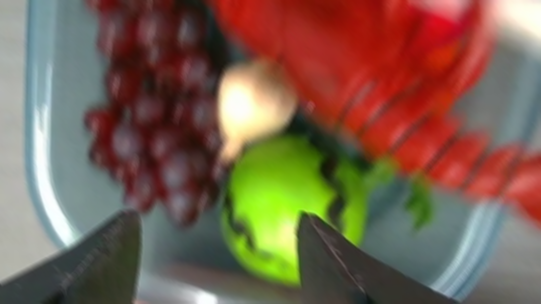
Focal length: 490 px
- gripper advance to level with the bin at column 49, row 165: 9.2 centimetres
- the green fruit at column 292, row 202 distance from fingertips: 10.6 centimetres
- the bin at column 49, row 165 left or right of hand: left
